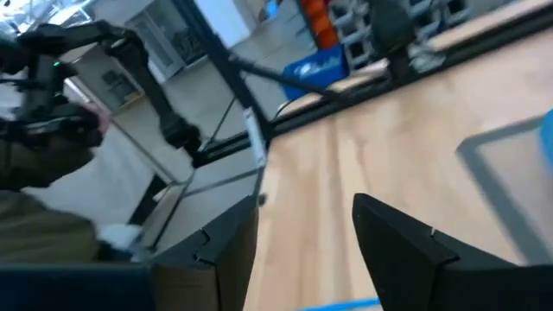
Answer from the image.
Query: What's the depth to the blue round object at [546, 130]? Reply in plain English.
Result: 12.3 inches, roughly.
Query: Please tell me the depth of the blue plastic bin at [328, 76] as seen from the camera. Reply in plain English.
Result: Roughly 88.5 inches.
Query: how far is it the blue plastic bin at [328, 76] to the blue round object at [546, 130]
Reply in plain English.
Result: Just about 80.1 inches.
